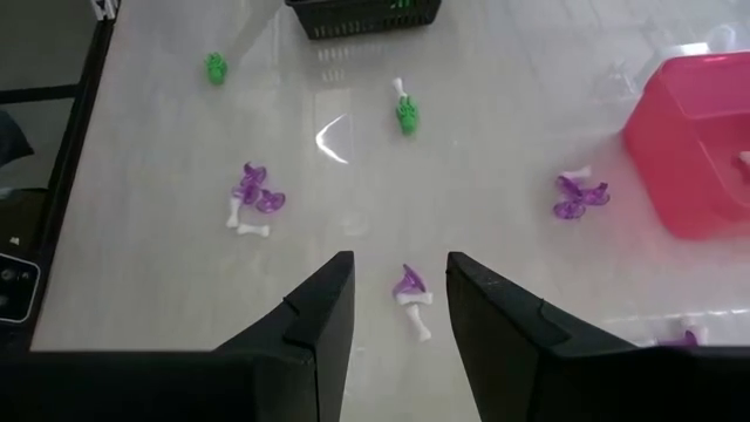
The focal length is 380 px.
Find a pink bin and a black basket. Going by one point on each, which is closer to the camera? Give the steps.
Pink bin: at (688, 123), depth ≈ 25.0 cm
Black basket: at (332, 18), depth ≈ 36.2 cm
Depths: 25.0 < 36.2
Closer: pink bin
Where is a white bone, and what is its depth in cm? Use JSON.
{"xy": [261, 230], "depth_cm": 29.7}
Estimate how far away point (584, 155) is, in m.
0.319
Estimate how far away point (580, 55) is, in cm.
36.9
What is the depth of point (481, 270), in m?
0.093
